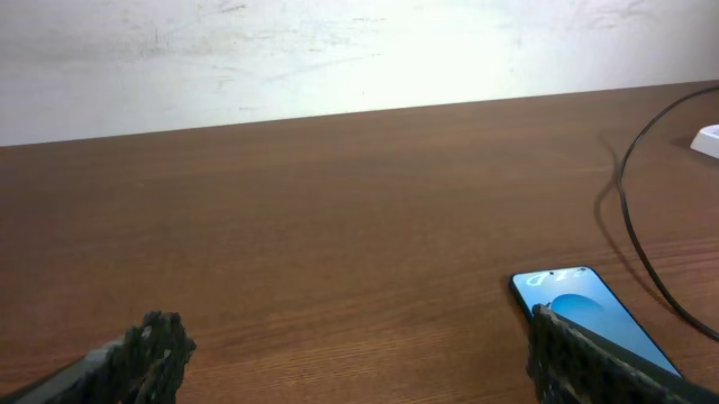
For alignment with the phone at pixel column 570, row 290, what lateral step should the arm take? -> Right by 17.2 cm.
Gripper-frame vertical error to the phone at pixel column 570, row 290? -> Down by 12.2 cm.
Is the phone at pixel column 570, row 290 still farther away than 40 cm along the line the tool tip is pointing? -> No.
